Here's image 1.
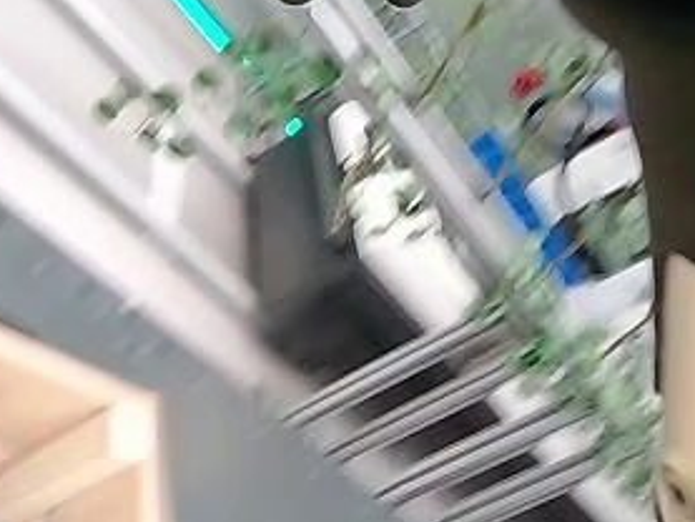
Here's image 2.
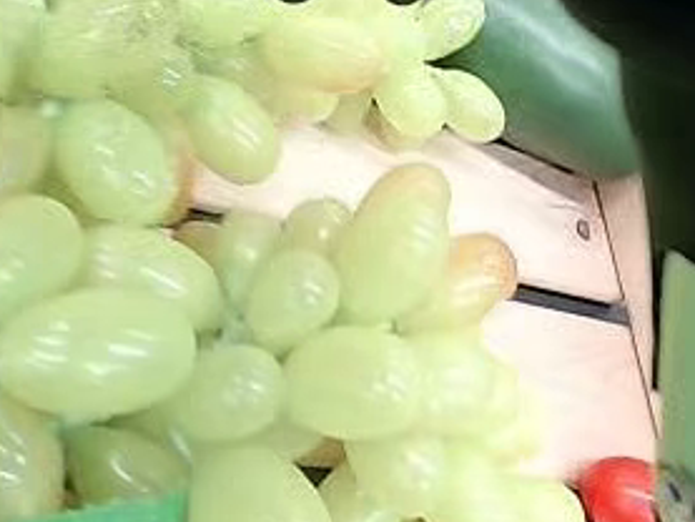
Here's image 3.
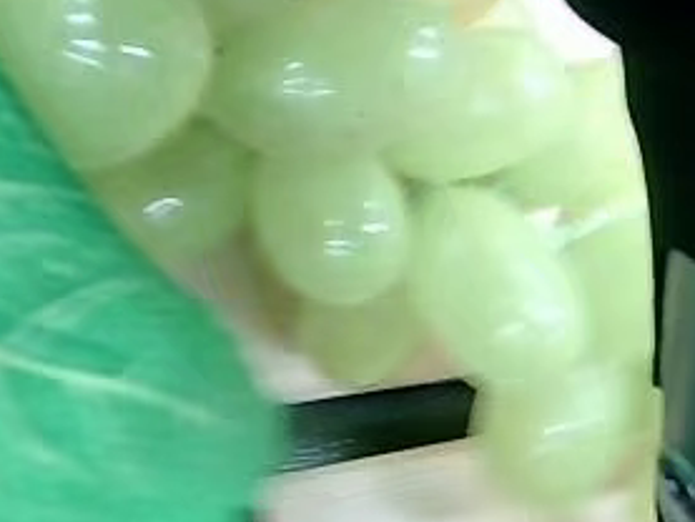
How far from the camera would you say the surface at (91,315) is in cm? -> Roughly 8.5 centimeters from the viewpoint.
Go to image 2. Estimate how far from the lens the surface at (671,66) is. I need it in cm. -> Around 5.9 centimeters.
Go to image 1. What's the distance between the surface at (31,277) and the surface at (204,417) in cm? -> About 19.0 centimeters, straight-line.
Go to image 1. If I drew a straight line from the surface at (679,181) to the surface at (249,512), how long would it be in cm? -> Roughly 64.9 centimeters in a straight line.
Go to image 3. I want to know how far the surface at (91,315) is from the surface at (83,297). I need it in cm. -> My estimate is 0.2 centimeters.
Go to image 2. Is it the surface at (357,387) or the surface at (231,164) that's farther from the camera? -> The surface at (231,164) is the more distant one.
